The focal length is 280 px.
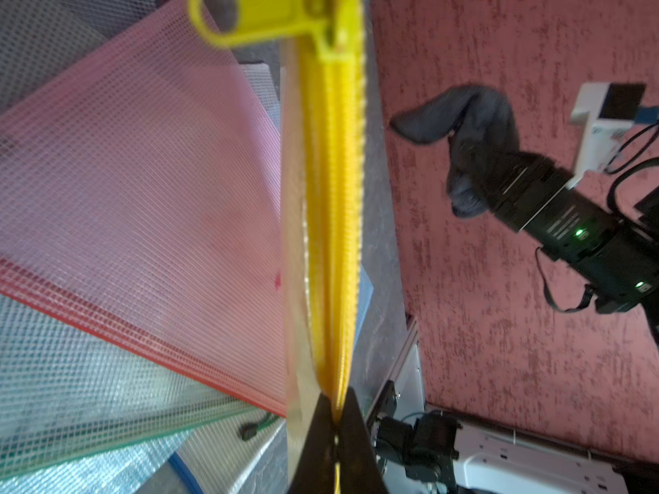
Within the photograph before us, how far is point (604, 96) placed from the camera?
247 mm

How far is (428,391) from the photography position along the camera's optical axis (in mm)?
812

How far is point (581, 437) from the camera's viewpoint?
63.5 centimetres

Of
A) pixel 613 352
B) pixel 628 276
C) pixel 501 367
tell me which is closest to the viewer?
pixel 628 276

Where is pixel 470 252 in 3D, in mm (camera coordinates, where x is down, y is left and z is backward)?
(12, -325, -630)

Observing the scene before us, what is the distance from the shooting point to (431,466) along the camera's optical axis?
43.0 centimetres

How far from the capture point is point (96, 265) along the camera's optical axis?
17.8 centimetres

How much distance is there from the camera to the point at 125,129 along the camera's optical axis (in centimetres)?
19.1

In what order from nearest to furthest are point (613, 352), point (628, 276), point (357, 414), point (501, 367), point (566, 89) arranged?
point (357, 414) → point (628, 276) → point (566, 89) → point (613, 352) → point (501, 367)

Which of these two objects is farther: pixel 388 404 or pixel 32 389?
pixel 388 404

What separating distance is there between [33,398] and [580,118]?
461 millimetres

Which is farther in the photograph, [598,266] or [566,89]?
[566,89]

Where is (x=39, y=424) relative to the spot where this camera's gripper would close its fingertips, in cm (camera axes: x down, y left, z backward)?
(4.3, 16.4, -6.2)

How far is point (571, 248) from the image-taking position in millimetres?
266

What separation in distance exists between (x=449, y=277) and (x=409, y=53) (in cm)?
47.5

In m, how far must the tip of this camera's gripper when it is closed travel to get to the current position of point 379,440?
0.483

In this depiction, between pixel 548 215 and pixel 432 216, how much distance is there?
0.381 metres

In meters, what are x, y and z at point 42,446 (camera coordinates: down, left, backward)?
(0.104, 0.160, -0.159)

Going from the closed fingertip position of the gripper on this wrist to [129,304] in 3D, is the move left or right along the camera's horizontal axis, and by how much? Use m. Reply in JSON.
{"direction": "left", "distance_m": 0.139}

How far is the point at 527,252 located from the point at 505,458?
0.366 m

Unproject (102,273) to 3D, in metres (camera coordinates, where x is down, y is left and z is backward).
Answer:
(0.016, 0.145, -0.180)

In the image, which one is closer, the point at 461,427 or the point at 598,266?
the point at 598,266

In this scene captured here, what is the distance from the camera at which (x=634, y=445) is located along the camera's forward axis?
58.4cm

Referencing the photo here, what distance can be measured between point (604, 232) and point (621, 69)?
1.215 feet

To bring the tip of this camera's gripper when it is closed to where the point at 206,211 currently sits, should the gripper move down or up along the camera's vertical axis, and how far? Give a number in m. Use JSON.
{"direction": "up", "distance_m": 0.078}

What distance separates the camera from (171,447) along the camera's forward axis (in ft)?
0.710

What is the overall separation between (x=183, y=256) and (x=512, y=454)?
19.88 inches
